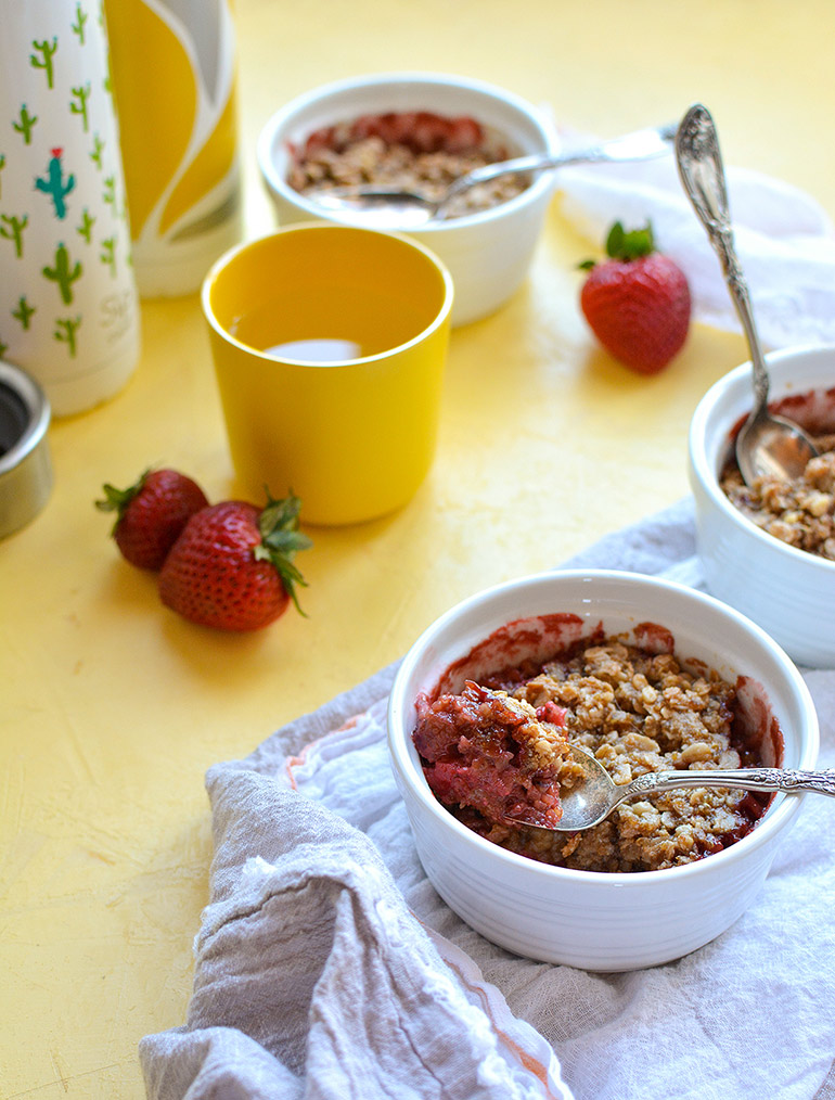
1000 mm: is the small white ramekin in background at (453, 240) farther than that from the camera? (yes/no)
No

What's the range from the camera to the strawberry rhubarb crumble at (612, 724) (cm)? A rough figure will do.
Approx. 47 cm

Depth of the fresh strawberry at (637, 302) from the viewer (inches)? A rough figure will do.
Approx. 24 in

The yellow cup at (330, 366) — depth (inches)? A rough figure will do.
Approx. 21 in

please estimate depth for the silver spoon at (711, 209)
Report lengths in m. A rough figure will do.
Approx. 0.55 m

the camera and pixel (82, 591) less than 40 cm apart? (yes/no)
No

